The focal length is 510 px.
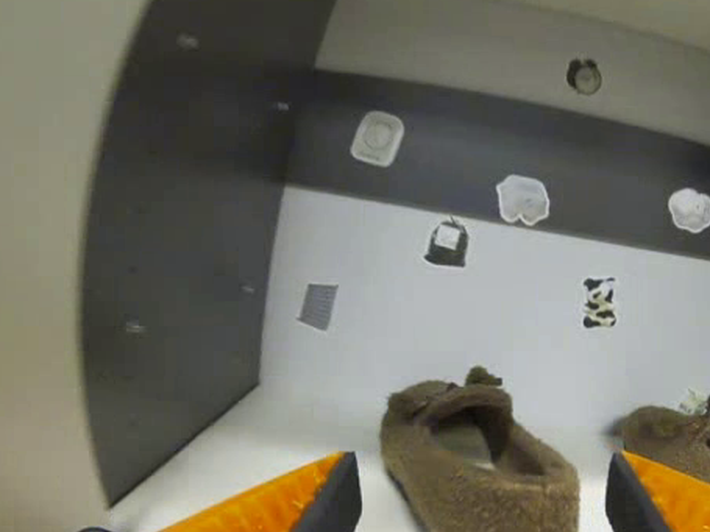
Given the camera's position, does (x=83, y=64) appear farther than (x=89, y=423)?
No

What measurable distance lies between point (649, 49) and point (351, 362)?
424 millimetres

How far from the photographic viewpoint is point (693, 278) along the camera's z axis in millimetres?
367

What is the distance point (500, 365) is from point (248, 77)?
0.333 metres

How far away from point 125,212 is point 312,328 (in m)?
0.266

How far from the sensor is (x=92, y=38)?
0.446 feet

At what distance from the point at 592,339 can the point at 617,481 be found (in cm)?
30.8

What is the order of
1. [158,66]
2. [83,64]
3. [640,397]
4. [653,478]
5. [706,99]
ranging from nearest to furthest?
1. [653,478]
2. [83,64]
3. [158,66]
4. [706,99]
5. [640,397]

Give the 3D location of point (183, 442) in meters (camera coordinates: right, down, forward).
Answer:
(-0.127, 0.136, 0.317)

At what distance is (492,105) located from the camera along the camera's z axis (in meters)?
0.385

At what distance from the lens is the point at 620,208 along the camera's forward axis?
37.4 cm

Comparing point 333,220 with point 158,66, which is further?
point 333,220

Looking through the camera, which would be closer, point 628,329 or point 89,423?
point 89,423

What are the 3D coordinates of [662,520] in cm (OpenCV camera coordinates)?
(6.7, 7.1, 8.7)

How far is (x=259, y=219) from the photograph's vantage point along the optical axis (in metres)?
0.397

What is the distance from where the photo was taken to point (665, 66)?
344mm

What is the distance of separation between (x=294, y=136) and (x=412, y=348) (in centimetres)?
23.6

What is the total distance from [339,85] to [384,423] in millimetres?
314

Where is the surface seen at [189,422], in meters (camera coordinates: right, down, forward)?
(-0.122, 0.122, 0.325)

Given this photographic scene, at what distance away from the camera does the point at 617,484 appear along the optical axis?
11.9 centimetres

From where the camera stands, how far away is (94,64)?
14.3 centimetres

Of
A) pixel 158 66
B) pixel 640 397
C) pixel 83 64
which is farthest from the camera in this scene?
pixel 640 397

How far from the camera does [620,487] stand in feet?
0.381
